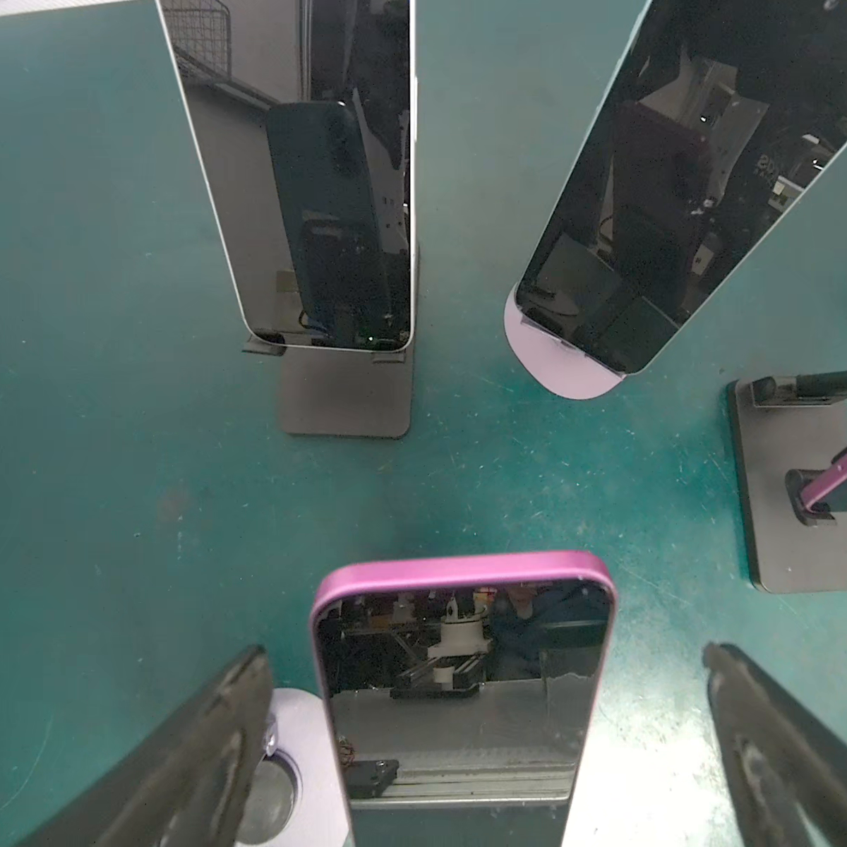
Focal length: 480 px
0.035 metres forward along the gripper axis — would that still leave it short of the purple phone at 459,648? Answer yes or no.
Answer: no
